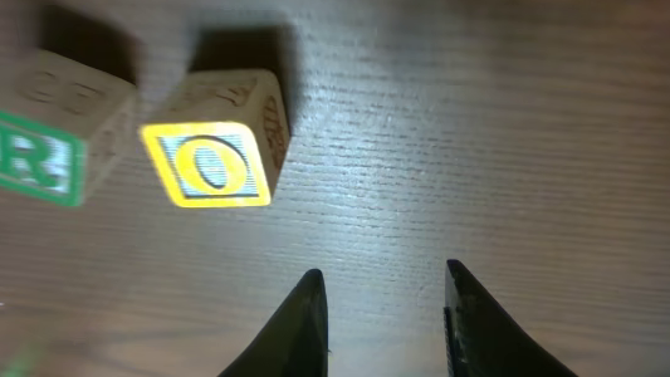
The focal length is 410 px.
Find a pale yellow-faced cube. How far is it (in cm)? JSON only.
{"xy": [216, 137], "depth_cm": 10.5}
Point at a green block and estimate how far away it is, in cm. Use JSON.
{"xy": [29, 155], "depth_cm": 11.0}
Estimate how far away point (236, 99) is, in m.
0.111
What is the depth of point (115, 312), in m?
0.210
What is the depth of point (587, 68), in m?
0.123
